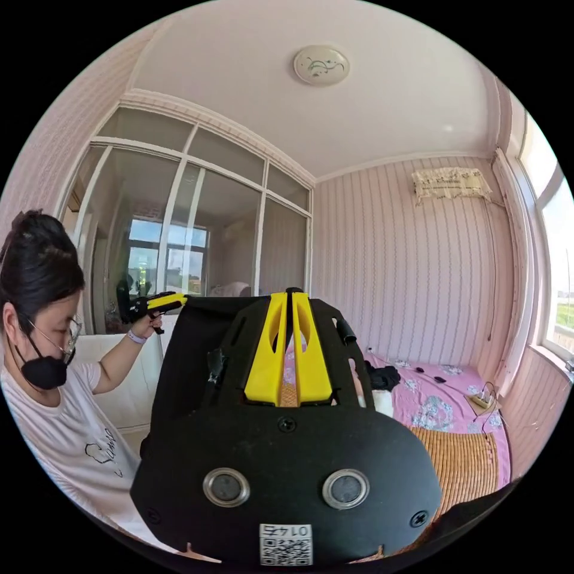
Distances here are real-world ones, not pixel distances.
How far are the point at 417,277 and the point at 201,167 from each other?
104.66 inches

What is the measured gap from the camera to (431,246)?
5.158 ft

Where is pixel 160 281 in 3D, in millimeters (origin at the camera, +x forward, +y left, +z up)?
(1142, 1039, 105)

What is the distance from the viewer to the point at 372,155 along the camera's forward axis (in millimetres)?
1677

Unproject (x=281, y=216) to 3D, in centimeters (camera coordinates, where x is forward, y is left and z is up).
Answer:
(209.9, 7.8, 103.6)

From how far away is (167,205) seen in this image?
106.9 centimetres

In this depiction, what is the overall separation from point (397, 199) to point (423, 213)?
0.399 meters

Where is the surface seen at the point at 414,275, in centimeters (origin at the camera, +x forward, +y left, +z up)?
(173.7, -157.6, 22.6)

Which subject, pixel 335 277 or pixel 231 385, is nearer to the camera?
pixel 231 385

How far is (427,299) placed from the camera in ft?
5.389

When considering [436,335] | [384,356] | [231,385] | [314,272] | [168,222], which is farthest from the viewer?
[314,272]

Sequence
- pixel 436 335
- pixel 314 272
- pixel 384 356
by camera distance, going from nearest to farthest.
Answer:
pixel 436 335 < pixel 384 356 < pixel 314 272

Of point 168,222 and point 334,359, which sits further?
point 168,222

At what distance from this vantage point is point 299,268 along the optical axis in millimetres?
2524

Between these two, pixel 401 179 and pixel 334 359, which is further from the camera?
pixel 401 179

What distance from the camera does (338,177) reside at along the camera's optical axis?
2268 millimetres

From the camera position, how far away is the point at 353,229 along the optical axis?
2215 millimetres

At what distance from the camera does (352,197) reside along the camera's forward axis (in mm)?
2169

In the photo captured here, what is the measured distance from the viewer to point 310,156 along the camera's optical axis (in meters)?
1.861

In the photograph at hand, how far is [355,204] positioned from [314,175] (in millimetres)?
857

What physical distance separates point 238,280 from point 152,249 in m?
0.917

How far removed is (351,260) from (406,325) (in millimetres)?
1157

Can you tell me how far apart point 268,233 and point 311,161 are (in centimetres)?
129.1
